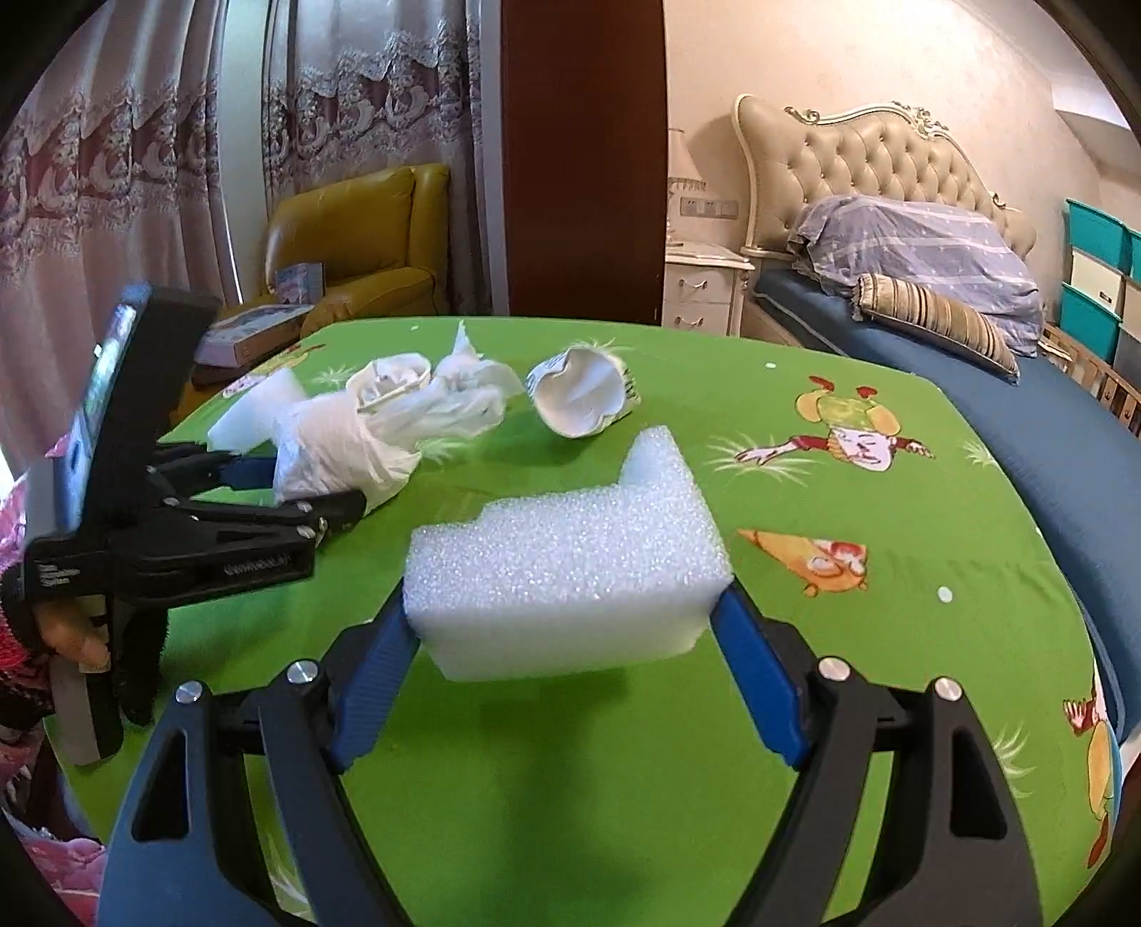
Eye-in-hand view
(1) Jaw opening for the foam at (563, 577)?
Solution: 53 mm
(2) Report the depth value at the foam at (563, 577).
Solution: It's roughly 101 mm from the lens.
